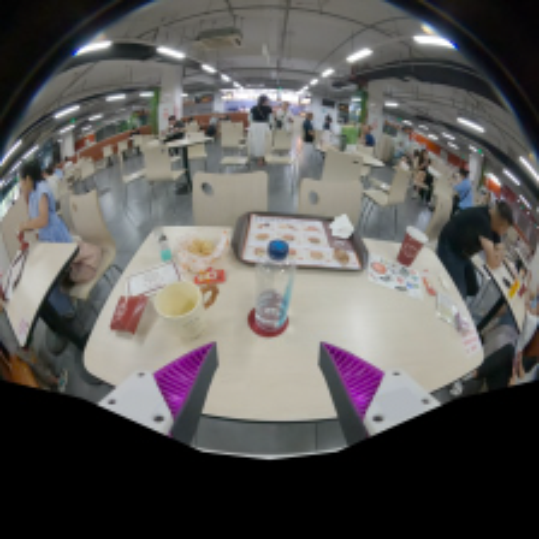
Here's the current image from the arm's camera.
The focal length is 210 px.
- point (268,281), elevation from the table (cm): 15.8
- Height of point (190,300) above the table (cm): 5.8
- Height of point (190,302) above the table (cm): 5.2
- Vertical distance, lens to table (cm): 39.9
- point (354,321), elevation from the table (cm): 0.0
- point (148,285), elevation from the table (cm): 0.0
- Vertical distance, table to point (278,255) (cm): 19.7
